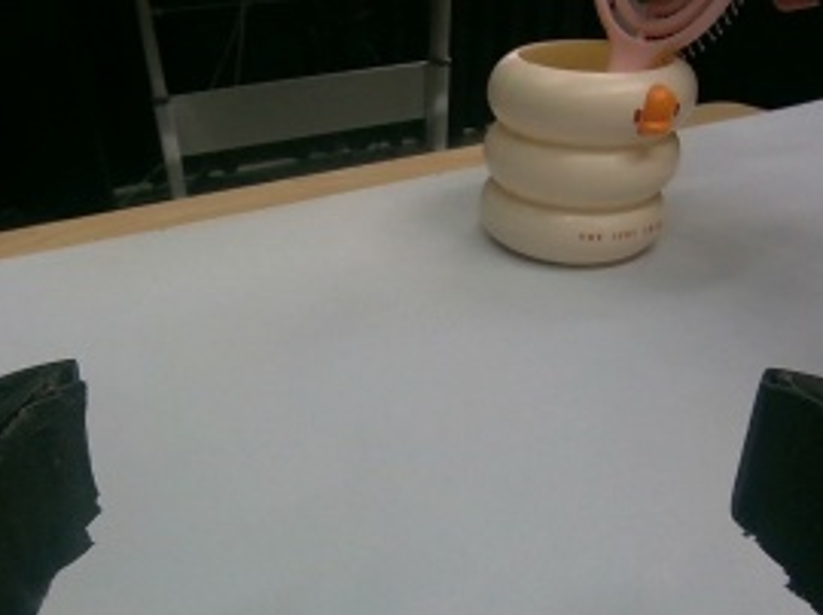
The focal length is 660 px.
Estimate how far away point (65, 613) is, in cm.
19.3
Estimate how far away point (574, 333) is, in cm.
30.4
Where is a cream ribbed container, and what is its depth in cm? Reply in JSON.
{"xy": [580, 141], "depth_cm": 31.4}
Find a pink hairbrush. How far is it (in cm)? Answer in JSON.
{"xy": [662, 38], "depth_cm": 31.2}
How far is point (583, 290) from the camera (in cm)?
33.4
